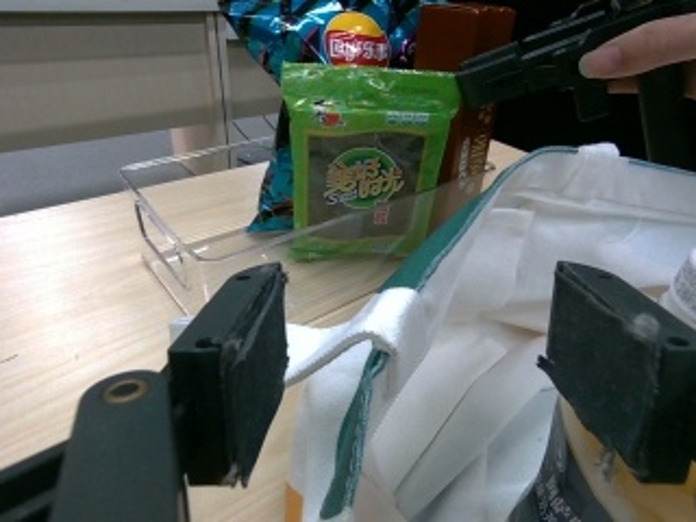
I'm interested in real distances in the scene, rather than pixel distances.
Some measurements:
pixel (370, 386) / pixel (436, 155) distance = 9.1 inches.
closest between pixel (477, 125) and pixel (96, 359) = Pixel (96, 359).
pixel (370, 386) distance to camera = 5.1 inches.
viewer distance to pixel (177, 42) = 58.2 inches.
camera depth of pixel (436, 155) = 12.9 inches.
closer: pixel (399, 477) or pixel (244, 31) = Pixel (399, 477).
